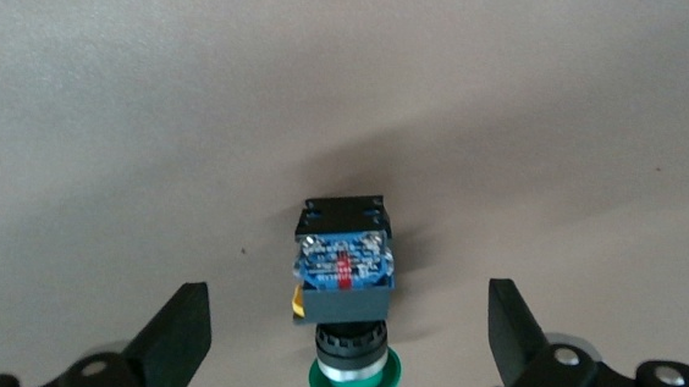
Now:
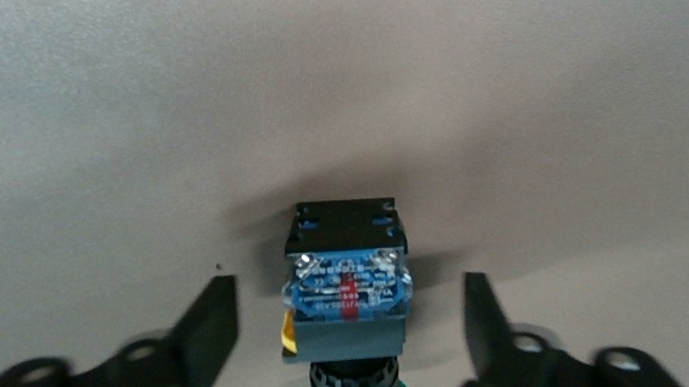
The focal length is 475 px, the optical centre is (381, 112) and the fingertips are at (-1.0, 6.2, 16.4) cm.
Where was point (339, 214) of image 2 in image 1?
[337, 207]
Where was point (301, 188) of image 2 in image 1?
[309, 187]
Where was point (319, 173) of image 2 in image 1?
[323, 175]
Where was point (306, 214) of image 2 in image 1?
[311, 207]
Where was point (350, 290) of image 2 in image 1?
[345, 265]
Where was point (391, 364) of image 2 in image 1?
[380, 327]
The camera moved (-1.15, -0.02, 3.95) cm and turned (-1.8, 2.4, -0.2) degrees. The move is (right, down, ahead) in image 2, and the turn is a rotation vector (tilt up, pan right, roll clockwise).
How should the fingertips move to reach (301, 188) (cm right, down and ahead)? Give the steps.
Same point in image 1: (309, 187)
Lens distortion: small
With the camera's turn undone = (309, 187) rotated by (1.8, -2.4, 0.2) degrees = (289, 172)
Parallax in y = 172 - 188 = -16 px
Pixels from centre = 172 - 112 = 60 px
Depth = (focal length * move down - pixels from centre * move ahead) / parallax = (475 * (-0.02) - 60 * 3.95) / (-16) = (-9.5 - 237) / (-16) = -246.5 / (-16) = 15.4 cm
Right of the camera = (x - centre x) * depth / focal length = (301 - 381) * 15.4 / 475 = -2.6 cm
Down from the camera = (y - centre y) * depth / focal length = (188 - 112) * 15.4 / 475 = 2.5 cm
From the fingertips = (right, down, depth) - fingertips = (-2.6, 2.5, 15.4) - (-1.0, 6.2, 16.4) = (-1.6, -3.7, -1.0) cm
Between the fingers? no
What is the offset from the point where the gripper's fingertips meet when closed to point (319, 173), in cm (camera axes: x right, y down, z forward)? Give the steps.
Same point in image 1: (323, 175)
Lens distortion: small
With the camera's turn undone = (323, 175) rotated by (1.8, -2.4, 0.2) degrees = (303, 160)
Parallax in x = 303 - 319 = -16 px
Pixels from centre = 303 - 381 = -78 px
Depth = (focal length * move right - pixels from centre * move ahead) / parallax = (475 * (-1.15) - (-78) * 3.95) / (-16) = (-546.25 - (-308.1)) / (-16) = -238.15 / (-16) = 14.9 cm
Right of the camera = (x - centre x) * depth / focal length = (319 - 381) * 14.9 / 475 = -1.9 cm
Down from the camera = (y - centre y) * depth / focal length = (173 - 112) * 14.9 / 475 = 1.9 cm
From the fingertips = (right, down, depth) - fingertips = (-1.9, 1.9, 14.9) - (-1.0, 6.2, 16.4) = (-0.9, -4.3, -1.5) cm
Between the fingers? no
